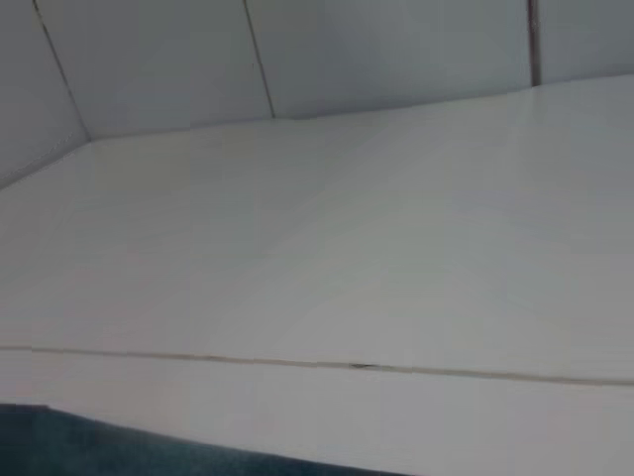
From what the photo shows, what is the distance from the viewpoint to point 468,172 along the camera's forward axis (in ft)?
2.072

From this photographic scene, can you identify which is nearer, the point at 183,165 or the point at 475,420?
the point at 475,420

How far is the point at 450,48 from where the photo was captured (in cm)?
80.5

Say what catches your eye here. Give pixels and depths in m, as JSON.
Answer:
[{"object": "tiled wall", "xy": [296, 51], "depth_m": 0.871}]

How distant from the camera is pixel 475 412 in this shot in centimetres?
34.3

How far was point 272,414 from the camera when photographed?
37.3 cm

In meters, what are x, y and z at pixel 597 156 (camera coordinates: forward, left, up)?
(0.602, -0.272, 0.083)

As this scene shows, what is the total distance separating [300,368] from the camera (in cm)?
40.8

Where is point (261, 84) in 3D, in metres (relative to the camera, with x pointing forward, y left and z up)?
(0.917, 0.095, 0.236)

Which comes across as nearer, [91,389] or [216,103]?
[91,389]

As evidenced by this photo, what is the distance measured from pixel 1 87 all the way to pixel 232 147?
15.11 inches

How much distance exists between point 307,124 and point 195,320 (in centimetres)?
50.8

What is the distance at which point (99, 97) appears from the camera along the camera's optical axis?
102.2 cm

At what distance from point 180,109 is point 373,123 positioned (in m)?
0.335

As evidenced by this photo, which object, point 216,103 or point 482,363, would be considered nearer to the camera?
point 482,363

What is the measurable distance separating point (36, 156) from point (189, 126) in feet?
0.850

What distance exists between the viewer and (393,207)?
594mm

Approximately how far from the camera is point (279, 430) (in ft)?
1.180
